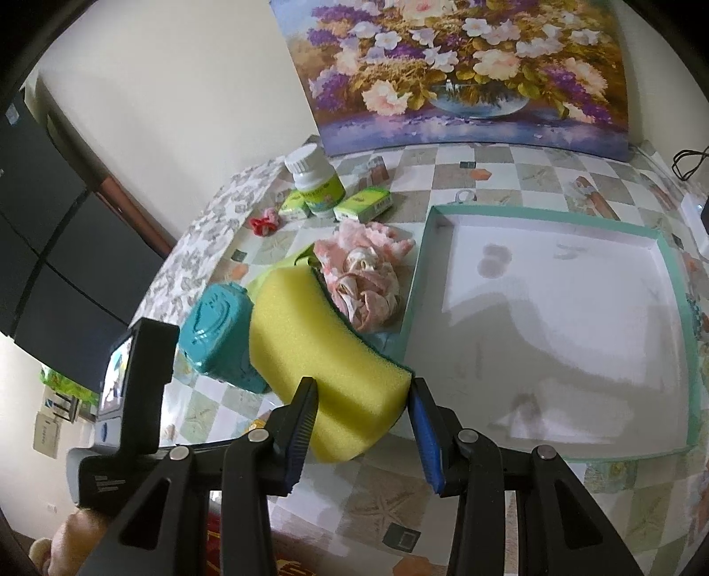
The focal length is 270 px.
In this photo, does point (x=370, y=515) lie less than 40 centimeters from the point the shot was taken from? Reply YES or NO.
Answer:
YES.
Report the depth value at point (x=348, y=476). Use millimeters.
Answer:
Looks like 194 millimeters.
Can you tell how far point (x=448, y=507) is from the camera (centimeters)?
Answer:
It's about 15.5 centimeters away.
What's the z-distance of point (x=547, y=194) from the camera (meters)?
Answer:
Roughly 0.263 meters from the viewpoint.
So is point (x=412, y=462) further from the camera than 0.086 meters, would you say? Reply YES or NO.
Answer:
YES.
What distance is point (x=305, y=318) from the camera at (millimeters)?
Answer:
129 millimeters, roughly.
